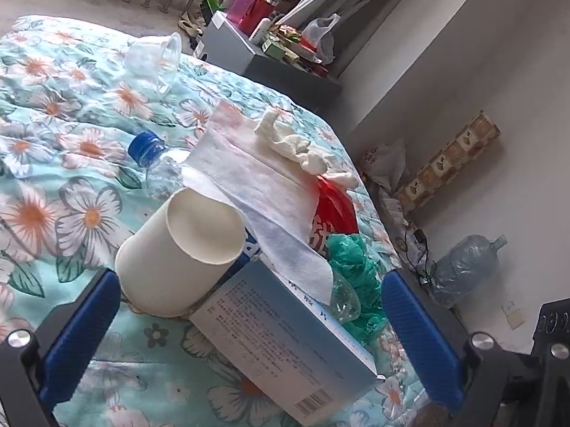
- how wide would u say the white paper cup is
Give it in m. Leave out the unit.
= 0.055
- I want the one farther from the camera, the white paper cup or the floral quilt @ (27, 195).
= floral quilt
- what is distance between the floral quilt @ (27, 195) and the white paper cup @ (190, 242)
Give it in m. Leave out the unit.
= 0.145
